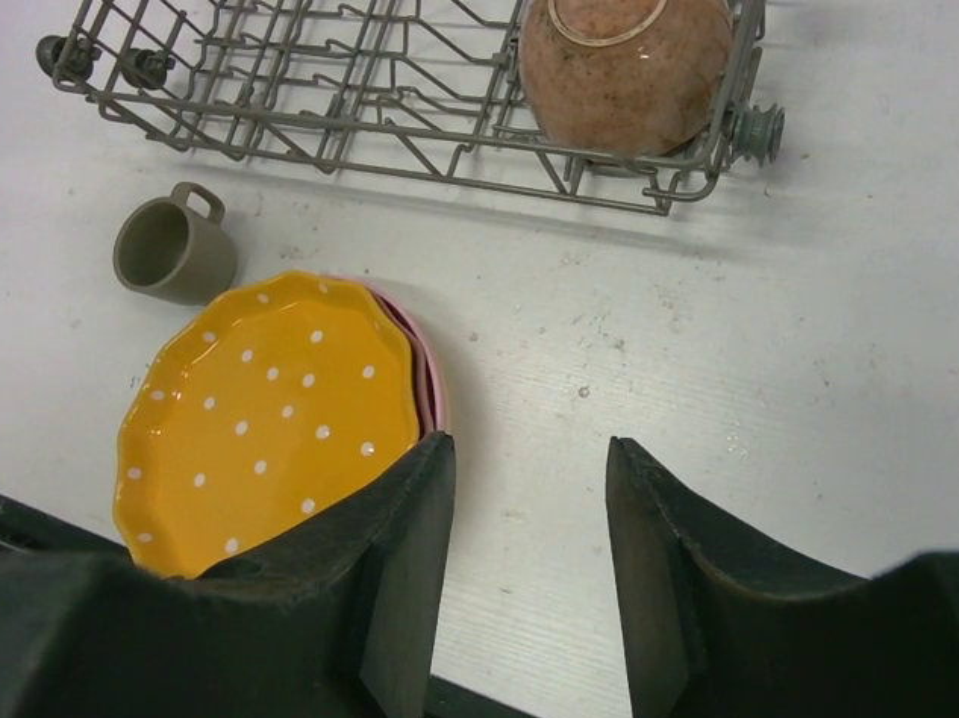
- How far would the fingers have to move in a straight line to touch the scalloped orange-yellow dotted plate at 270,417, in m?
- roughly 0.277 metres
